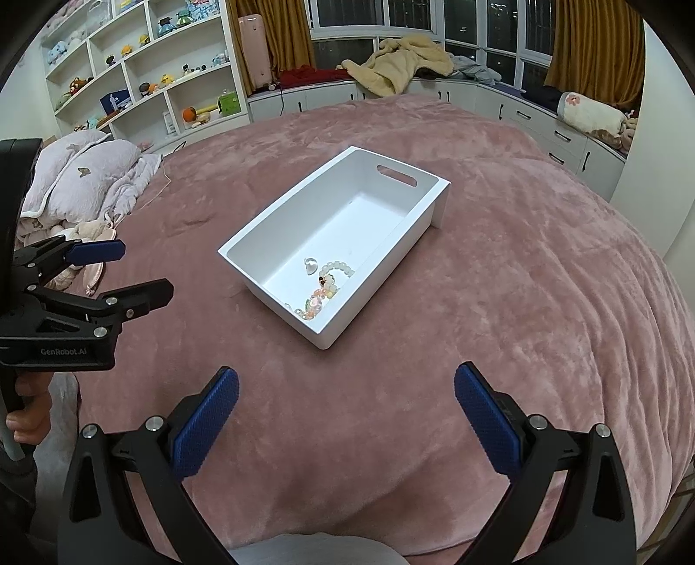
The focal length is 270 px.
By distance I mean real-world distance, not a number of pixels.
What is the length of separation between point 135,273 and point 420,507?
2.054 ft

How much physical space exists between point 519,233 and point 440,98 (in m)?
1.791

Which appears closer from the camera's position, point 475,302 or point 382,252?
point 382,252

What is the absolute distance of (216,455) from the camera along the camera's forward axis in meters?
0.248

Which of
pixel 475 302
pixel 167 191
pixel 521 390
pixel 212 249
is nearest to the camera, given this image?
pixel 521 390

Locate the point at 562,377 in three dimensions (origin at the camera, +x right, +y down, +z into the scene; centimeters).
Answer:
(27.6, 11.4, 24.6)

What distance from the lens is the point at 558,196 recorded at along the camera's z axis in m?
0.479

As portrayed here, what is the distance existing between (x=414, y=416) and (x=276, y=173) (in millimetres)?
549

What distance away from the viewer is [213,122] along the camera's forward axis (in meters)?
1.023

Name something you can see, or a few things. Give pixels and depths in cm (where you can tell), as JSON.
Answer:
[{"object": "colourful bead bracelet", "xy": [314, 304]}, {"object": "white plastic bin", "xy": [256, 237], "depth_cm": 34.8}, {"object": "pale bead bracelet", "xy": [339, 267]}]

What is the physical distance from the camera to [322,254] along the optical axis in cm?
42.2

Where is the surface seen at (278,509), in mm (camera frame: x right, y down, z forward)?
(-75, 235, 205)

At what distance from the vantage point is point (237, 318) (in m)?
0.370

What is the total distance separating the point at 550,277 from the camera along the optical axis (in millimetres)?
346

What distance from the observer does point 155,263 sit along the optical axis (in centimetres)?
44.1

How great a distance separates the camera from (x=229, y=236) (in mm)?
459

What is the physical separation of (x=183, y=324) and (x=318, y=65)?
2.151 meters

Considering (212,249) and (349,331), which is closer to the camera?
(349,331)
